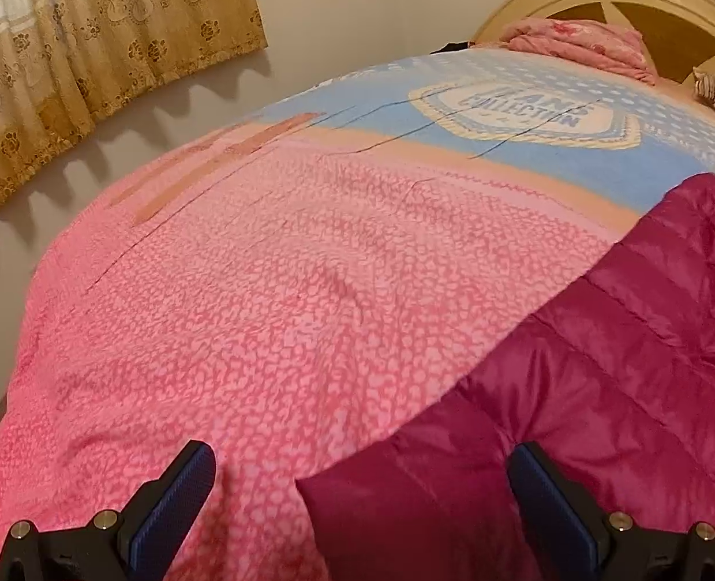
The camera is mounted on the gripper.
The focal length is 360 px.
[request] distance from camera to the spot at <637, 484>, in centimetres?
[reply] 7.8 centimetres
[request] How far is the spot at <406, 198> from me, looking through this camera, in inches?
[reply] 9.1 inches
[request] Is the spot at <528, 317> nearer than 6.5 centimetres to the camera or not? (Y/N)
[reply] N
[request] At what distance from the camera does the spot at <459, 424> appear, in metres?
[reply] 0.114 metres
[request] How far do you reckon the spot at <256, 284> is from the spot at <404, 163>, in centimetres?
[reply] 15.9 centimetres
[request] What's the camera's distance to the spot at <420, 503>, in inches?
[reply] 3.8 inches
